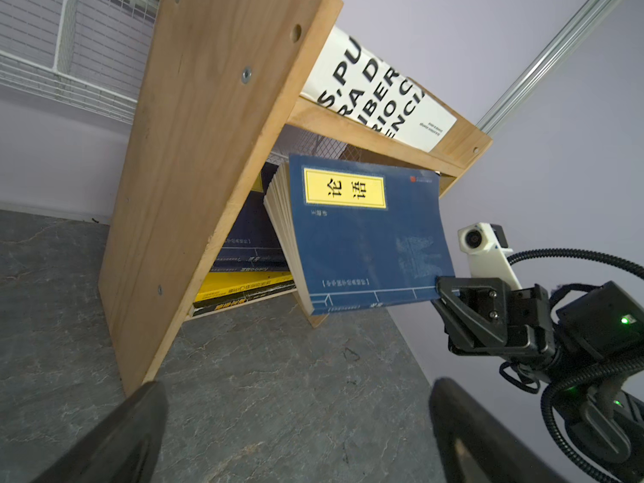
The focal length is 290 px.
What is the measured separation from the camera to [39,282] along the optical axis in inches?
15.67

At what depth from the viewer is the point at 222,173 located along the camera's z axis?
198 millimetres

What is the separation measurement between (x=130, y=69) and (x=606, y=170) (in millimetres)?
924

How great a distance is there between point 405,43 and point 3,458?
811 mm

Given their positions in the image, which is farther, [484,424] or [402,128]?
[402,128]

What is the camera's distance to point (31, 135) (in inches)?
16.19

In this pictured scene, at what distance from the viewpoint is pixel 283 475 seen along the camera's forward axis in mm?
437

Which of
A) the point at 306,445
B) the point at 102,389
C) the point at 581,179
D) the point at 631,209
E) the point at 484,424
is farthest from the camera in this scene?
the point at 581,179

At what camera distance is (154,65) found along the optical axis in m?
0.26

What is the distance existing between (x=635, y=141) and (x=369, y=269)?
2.378ft

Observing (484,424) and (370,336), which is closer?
(484,424)

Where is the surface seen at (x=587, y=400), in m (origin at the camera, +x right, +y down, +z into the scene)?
(0.261, 0.148, 0.320)

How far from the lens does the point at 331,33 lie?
0.15 m

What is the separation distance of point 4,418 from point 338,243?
41.9 cm

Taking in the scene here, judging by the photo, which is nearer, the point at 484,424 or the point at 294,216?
the point at 484,424

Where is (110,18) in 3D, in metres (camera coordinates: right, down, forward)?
(-0.287, -0.282, 0.357)

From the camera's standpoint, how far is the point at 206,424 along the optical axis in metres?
0.42

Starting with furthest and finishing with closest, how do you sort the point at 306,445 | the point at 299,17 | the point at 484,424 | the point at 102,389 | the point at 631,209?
1. the point at 631,209
2. the point at 306,445
3. the point at 102,389
4. the point at 299,17
5. the point at 484,424

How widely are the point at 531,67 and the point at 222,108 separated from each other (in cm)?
86.3

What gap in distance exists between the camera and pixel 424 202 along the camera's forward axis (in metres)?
0.32

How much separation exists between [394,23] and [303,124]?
478mm

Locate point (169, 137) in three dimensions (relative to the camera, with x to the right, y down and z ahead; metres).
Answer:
(-0.140, -0.090, 0.250)

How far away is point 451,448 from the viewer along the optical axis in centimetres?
8.8
